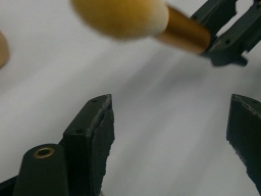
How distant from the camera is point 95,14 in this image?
0.080 meters

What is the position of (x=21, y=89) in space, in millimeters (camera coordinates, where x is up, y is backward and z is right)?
(9, -228, -107)

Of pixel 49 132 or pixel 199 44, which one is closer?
pixel 199 44

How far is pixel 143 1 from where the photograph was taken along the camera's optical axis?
8.0cm

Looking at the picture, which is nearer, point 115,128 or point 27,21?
point 115,128

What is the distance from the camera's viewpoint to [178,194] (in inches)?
7.20

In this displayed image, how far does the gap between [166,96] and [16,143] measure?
15.1cm

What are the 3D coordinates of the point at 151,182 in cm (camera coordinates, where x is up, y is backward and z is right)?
(-7.1, -18.7, 1.8)

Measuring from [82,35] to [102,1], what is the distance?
22.5 centimetres

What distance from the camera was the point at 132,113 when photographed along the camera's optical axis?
0.743 ft

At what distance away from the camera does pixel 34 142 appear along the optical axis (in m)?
0.196

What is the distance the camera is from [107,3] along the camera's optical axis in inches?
3.03

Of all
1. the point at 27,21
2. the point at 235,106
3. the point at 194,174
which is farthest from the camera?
the point at 27,21

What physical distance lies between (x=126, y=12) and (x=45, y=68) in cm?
19.1

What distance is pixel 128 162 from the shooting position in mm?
195

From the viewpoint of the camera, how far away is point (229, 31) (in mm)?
121

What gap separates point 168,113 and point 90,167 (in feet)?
0.554
